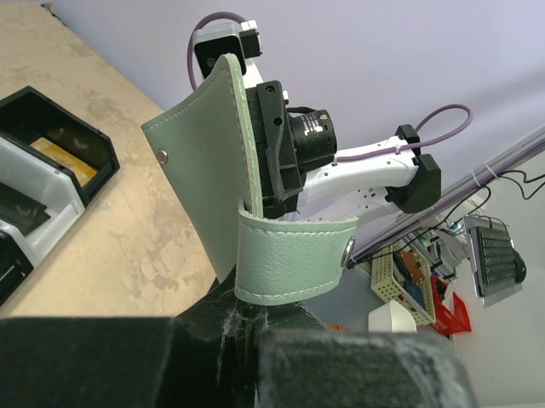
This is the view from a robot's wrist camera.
Which of the two, pixel (381, 259) or pixel (21, 20), is further from the camera?
=> pixel (381, 259)
depth of pixel (378, 116)
=> 77 centimetres
What's the distance from my viewpoint to pixel (136, 265)?
=> 56 centimetres
